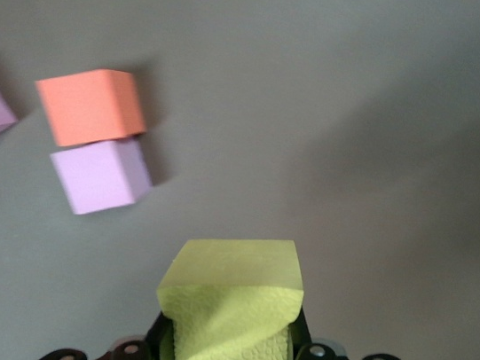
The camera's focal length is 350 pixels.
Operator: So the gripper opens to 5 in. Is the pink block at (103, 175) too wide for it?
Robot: no
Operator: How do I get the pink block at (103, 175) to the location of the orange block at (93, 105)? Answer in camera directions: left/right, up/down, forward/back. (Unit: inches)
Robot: 0.0 to the left, 2.4 up, 0.7 back
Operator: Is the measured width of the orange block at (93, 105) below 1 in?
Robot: no
